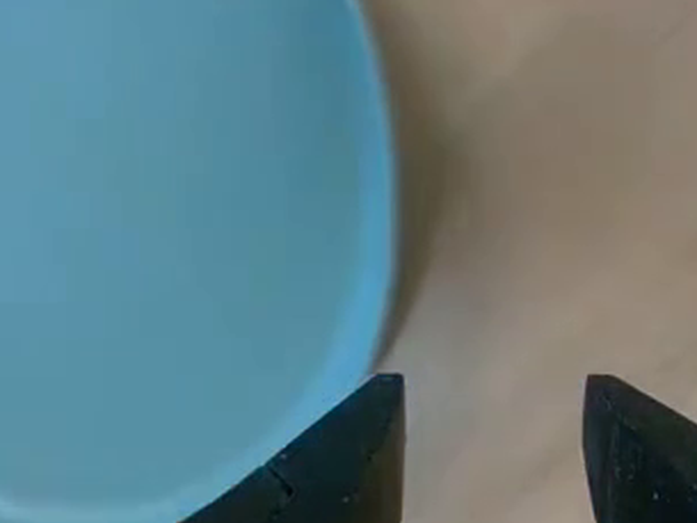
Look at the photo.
what depth is the spot at (117, 254) at
Use mm.
=> ~172 mm
From this vantage point, how far off is the spot at (129, 421)? Use mm.
=> ~181 mm
Tell me how far into the scene the spot at (490, 494) sits, measured from the camera. Use mm.
=> ~163 mm
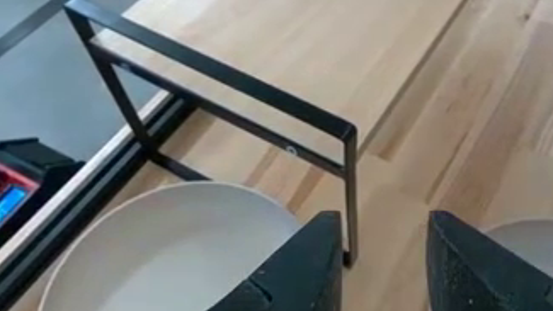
what depth is the spot at (17, 72) at
Use mm.
=> ~1861 mm
From this vantage point, how far off is the spot at (395, 260)? Use mm.
=> ~421 mm
Tell me how far into the scene the spot at (177, 158) sits, measured from the camera. Use mm.
=> ~498 mm
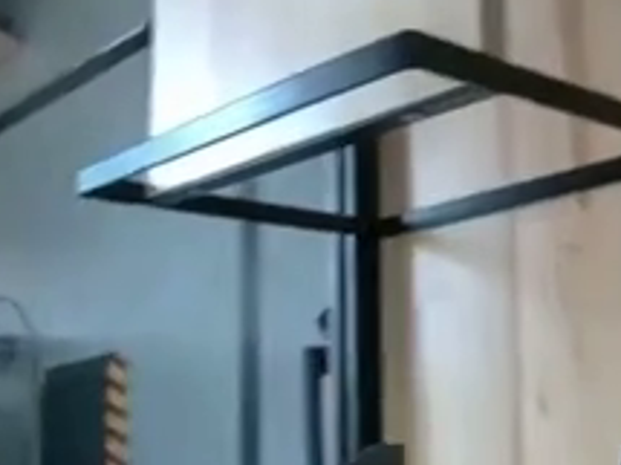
what depth is the spot at (41, 307) at
Use mm.
=> ~3034 mm
From this vantage point, how far off is the spot at (463, 90)? Use mm.
=> ~292 mm
Tell me how far into the scene the spot at (463, 79) sits, measured from the camera. Use mm.
=> ~275 mm
